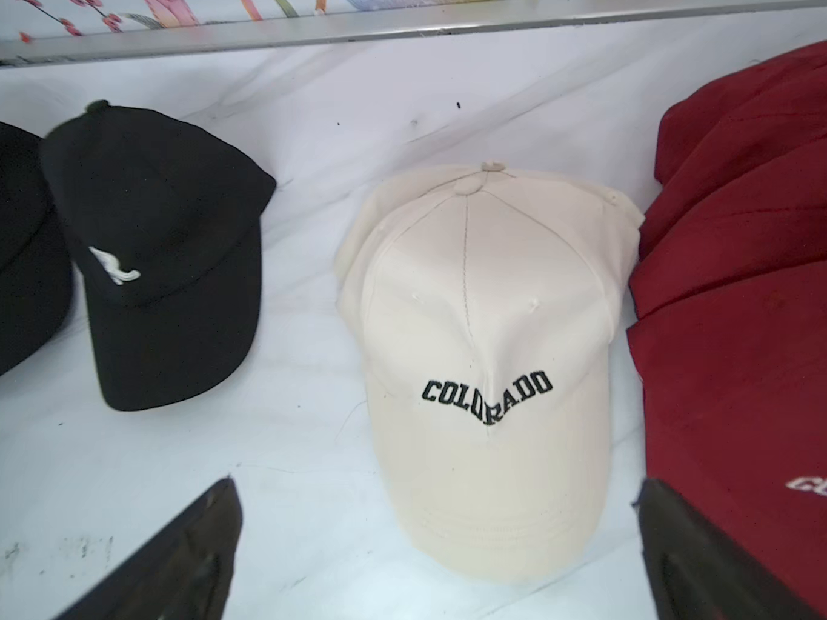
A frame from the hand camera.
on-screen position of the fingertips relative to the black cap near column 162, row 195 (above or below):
below
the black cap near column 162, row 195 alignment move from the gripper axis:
left by 20 cm, then up by 1 cm
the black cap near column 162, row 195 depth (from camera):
29 cm
